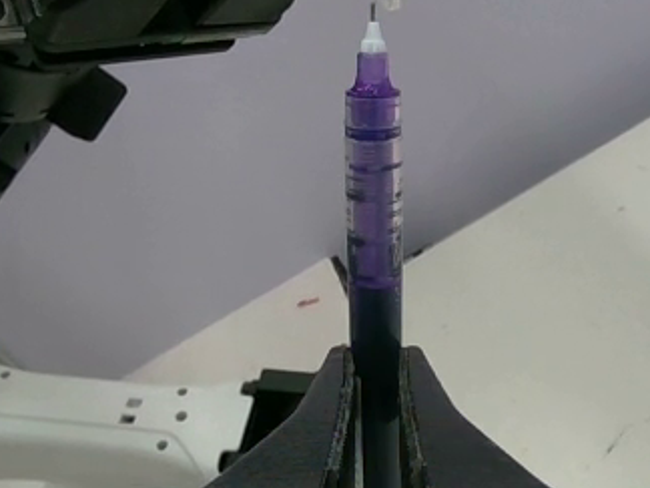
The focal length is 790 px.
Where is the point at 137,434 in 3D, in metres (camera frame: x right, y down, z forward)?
(-0.098, 0.100, 0.420)

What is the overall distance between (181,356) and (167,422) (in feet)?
1.04

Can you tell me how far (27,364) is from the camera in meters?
0.72

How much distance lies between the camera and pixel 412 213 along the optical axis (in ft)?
2.38

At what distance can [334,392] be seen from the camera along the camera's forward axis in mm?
124

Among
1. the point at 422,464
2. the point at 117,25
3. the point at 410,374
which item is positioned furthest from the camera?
the point at 117,25

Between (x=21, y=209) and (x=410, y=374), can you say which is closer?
(x=410, y=374)

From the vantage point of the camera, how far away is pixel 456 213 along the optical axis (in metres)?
0.74

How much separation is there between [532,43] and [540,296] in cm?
22.2

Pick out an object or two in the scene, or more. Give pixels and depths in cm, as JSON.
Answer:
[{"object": "purple pen", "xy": [372, 225], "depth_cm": 13.3}]

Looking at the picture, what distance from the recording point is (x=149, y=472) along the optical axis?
1.373 ft

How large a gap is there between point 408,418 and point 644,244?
51.3 centimetres

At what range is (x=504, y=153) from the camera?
713 millimetres

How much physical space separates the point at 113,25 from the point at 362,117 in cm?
6.3

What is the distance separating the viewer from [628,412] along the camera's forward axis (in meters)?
0.48

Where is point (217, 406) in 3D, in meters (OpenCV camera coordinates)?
(-0.057, 0.088, 0.429)

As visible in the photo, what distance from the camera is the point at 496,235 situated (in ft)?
2.17

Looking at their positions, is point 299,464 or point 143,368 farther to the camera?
point 143,368
